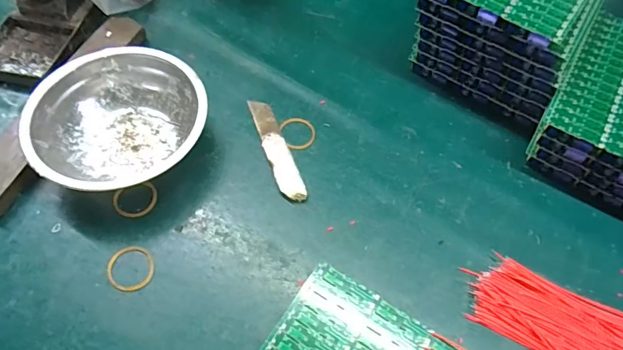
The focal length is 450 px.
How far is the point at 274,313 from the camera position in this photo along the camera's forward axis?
30.1 centimetres

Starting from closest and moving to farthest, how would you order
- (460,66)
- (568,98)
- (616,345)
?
(616,345) → (568,98) → (460,66)

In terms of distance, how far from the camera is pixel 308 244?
12.89 inches

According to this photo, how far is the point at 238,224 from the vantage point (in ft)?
1.09

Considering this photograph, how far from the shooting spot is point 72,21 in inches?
16.11

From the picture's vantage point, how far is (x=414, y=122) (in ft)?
1.27

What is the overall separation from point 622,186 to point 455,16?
17.9 cm

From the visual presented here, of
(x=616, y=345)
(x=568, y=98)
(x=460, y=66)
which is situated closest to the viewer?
(x=616, y=345)

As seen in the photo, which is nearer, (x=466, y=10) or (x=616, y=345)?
(x=616, y=345)

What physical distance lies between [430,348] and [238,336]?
0.400 ft

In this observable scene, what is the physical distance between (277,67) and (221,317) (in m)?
0.22

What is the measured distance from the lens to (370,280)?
31.6 centimetres

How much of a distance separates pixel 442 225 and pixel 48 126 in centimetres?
30.5

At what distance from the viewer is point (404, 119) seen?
390 mm

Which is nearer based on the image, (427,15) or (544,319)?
(544,319)

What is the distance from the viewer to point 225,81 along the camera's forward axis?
40.2 centimetres

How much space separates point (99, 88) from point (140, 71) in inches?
1.40

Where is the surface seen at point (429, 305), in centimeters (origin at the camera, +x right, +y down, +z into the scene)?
(8.1, 8.9, 30.9)

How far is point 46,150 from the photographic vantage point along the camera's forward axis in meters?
0.33

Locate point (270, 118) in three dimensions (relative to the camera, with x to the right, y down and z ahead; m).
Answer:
(-0.034, -0.048, 0.381)

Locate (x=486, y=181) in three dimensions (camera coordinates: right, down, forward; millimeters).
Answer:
(141, 5, 365)

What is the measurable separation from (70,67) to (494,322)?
36.0 cm
